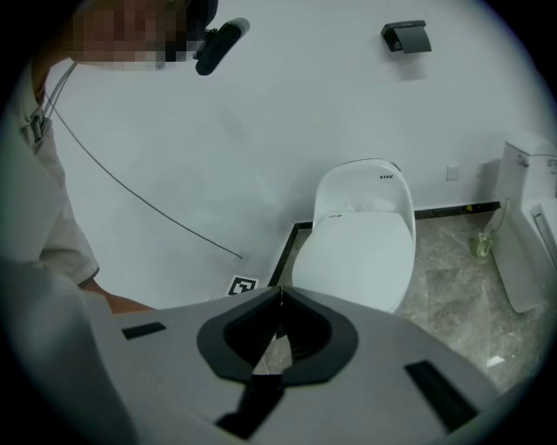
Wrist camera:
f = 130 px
How far is the toilet at (x=359, y=249) from where the picture was taken?
A: 923 mm
B: 613 mm
C: 407 mm
Answer: C
Give me the range from the camera to the surface at (x=291, y=101).
A: 258 mm
B: 534 mm
Answer: B
Could you work out the distance between the surface at (x=210, y=211) and the toilet at (x=359, y=249)?
A: 724 mm
B: 377 mm
Answer: A
Hey, which is nearer the camera, the surface at (x=328, y=122) or the surface at (x=244, y=280)?
A: the surface at (x=328, y=122)
B: the surface at (x=244, y=280)
Answer: B
Give the depth of the surface at (x=275, y=245) relative to the camera.
A: 1065 mm
B: 1652 mm
Answer: A
